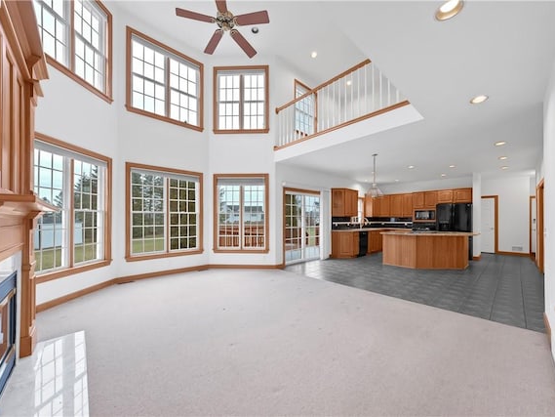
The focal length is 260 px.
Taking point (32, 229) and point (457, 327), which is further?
point (457, 327)

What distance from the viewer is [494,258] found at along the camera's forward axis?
7857 millimetres

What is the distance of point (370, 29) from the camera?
1.92 meters

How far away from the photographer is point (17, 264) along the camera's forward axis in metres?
2.00

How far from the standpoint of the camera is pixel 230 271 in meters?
5.77

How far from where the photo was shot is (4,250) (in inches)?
56.5

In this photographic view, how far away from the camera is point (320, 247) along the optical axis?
7592mm

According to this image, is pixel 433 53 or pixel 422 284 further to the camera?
pixel 422 284

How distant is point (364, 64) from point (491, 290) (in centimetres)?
428

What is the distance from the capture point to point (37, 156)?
3264mm

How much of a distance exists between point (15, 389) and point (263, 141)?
212 inches

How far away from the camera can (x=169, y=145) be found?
17.5 feet

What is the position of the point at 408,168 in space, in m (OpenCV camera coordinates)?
(3.52, -1.08, 7.07)

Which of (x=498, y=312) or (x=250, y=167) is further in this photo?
(x=250, y=167)

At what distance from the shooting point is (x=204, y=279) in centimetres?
496

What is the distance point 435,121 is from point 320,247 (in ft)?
15.4

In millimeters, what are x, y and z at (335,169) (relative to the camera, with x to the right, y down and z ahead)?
(1568, -1072, 7133)

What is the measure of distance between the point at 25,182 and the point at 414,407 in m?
3.24

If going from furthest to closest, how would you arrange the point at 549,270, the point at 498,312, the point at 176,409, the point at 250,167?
the point at 250,167 → the point at 498,312 → the point at 549,270 → the point at 176,409

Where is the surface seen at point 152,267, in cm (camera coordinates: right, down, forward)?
(-251, 117, 509)

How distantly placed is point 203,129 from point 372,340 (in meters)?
5.27

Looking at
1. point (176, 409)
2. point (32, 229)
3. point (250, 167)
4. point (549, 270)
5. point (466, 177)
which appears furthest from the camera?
point (466, 177)

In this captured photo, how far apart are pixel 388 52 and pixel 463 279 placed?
192 inches
